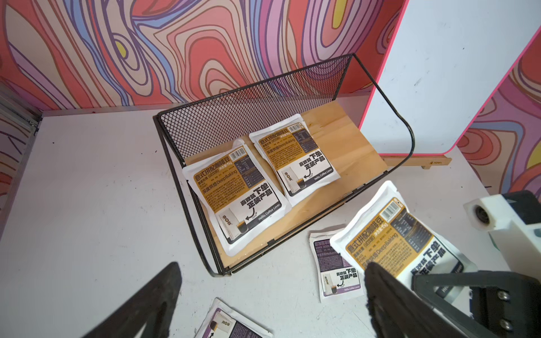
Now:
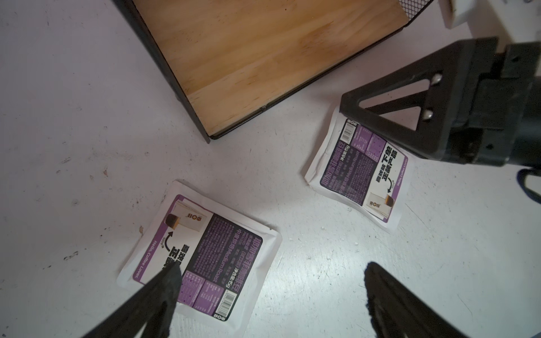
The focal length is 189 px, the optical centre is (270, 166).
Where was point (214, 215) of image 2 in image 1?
[236, 321]
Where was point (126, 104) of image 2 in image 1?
[195, 252]
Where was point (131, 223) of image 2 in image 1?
[190, 326]
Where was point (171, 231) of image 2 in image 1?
[212, 332]
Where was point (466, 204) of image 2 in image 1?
hidden
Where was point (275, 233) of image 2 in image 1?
[271, 335]
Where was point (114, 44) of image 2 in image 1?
[192, 219]
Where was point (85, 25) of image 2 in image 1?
[180, 210]
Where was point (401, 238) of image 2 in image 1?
out of view
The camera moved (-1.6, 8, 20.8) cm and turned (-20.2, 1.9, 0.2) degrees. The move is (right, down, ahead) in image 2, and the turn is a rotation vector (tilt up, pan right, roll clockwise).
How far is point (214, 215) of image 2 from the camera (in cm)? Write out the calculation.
Match in image 1: (236, 321)
Lens distortion: small, but non-square pixels can throw off triangulation
Depth ≈ 18.7 cm
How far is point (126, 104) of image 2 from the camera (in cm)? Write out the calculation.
Match in image 1: (195, 252)
Lens distortion: small, but non-square pixels can throw off triangulation
Depth ≈ 19.1 cm
